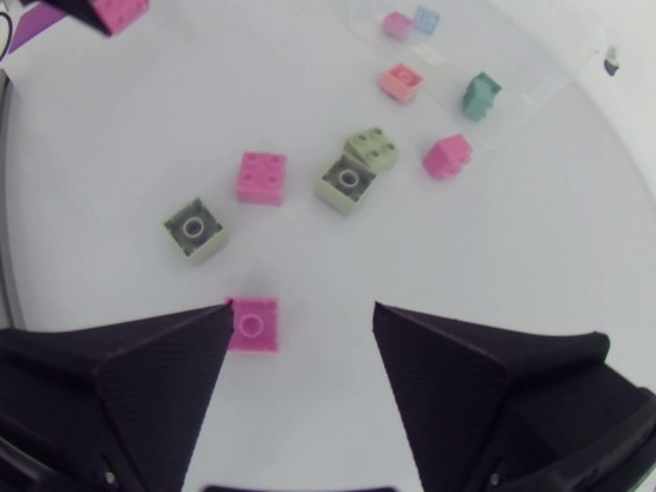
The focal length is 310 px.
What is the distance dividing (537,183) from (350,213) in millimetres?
227

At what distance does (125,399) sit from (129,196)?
203mm

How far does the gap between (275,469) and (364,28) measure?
0.452 m

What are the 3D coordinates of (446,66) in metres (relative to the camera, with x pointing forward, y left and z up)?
(0.318, -0.150, 0.218)

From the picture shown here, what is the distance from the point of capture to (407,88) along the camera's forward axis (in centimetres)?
25.6

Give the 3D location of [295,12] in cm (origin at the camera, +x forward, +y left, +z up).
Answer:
(31.3, 3.6, 29.5)

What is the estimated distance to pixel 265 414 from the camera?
0.561 feet

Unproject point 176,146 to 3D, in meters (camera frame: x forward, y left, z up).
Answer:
(0.222, 0.122, 0.080)

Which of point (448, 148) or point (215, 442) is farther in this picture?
point (448, 148)

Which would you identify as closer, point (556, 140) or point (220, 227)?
point (220, 227)

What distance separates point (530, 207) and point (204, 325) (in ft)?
1.007

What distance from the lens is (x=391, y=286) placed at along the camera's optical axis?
21.3 centimetres

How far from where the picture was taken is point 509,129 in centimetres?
29.9

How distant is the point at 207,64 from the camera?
0.847 feet

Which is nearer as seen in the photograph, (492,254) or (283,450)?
(283,450)

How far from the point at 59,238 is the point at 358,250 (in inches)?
9.32

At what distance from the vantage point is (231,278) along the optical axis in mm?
196

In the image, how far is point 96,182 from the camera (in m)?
0.199

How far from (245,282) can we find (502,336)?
0.164m

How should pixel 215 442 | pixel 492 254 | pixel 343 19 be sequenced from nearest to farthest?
pixel 215 442, pixel 492 254, pixel 343 19

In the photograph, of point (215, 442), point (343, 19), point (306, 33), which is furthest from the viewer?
point (343, 19)

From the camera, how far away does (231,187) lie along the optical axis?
0.714 feet

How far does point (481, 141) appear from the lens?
0.280 meters
